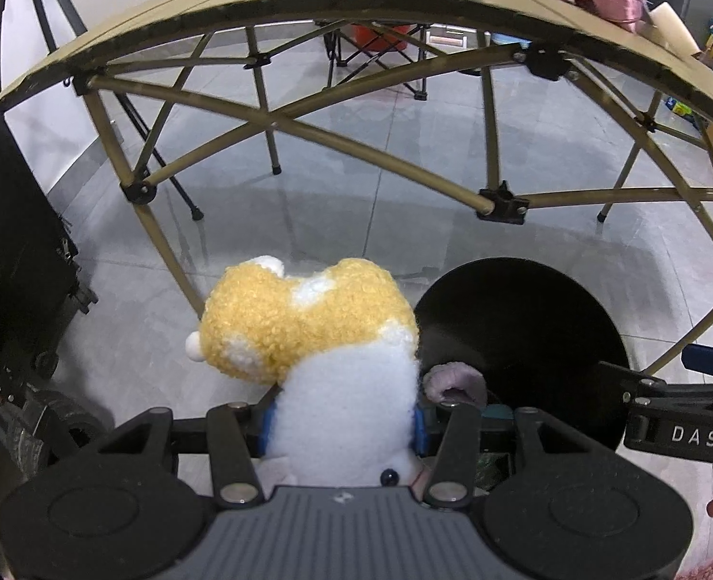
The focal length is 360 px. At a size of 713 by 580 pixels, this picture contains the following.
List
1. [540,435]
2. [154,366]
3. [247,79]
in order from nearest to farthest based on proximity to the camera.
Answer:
[540,435] < [154,366] < [247,79]

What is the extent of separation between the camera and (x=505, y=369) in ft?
1.537

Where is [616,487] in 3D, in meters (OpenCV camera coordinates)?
(0.054, 0.040, 0.050)

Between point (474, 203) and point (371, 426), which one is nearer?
point (371, 426)

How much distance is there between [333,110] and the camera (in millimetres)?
1032

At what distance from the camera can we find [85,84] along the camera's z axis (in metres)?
0.225

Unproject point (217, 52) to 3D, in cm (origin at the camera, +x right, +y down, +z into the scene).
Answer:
(-75.9, -133.7, 156.6)

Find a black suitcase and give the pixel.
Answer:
(6, 249)

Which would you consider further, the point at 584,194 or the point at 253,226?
the point at 253,226

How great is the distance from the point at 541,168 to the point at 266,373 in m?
0.984

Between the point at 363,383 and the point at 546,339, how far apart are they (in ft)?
1.117

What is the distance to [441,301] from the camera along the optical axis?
34.1 centimetres

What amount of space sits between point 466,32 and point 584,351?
1793 mm

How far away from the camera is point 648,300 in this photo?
0.616 metres

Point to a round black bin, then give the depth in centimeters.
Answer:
(552, 316), 34.6 centimeters

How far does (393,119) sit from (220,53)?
126.2 centimetres

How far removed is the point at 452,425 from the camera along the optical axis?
8.9cm

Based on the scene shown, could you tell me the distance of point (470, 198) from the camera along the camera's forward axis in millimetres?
301

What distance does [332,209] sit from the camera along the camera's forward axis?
765 millimetres
